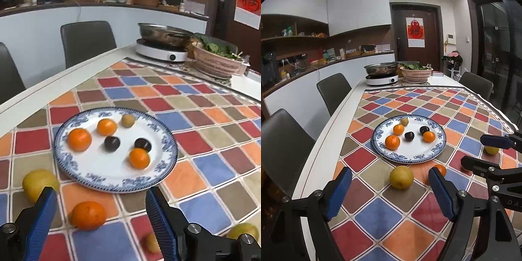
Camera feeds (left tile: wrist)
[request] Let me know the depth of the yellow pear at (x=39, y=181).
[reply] Approx. 21.4 cm.
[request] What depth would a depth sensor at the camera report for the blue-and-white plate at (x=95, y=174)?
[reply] Approx. 28.1 cm.
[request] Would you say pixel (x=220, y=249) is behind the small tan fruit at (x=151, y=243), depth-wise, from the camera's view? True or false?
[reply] False.
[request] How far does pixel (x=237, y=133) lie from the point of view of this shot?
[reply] Approx. 43.2 cm.
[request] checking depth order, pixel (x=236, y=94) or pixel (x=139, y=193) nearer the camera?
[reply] Pixel (x=139, y=193).
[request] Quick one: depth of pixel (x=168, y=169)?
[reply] Approx. 29.9 cm.
